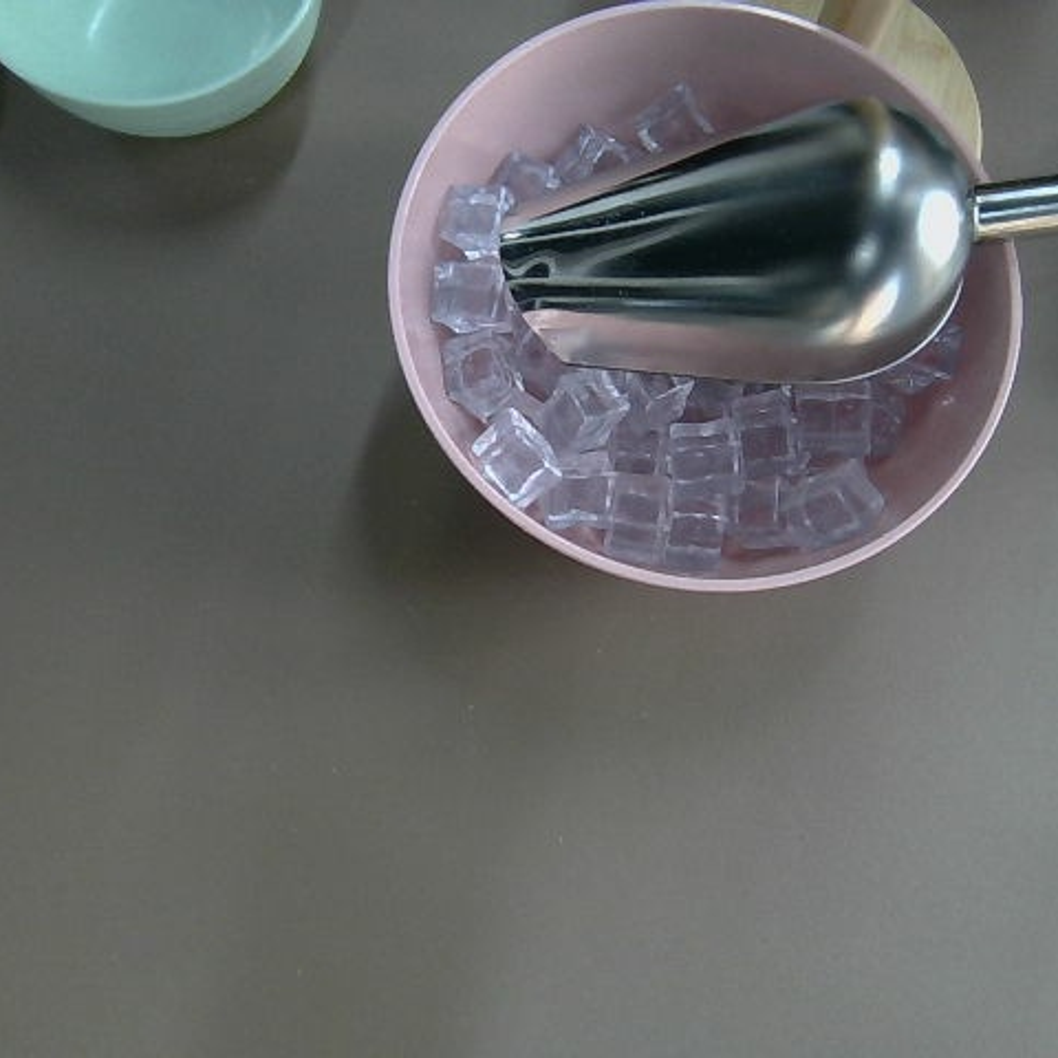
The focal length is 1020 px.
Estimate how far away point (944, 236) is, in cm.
30.4
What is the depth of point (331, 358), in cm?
40.3
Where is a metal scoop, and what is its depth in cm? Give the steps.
Pixel: (792, 252)
Edge pixels: (858, 100), (933, 333)
Size in pixels = √((933 − 858)² + (333 − 100)²) = 245 px
Actual size ≈ 7.5 cm
Distance = focal length × actual size ÷ size in pixels = 1020 × 7.5 ÷ 245 = 31.2 cm
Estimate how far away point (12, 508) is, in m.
0.383
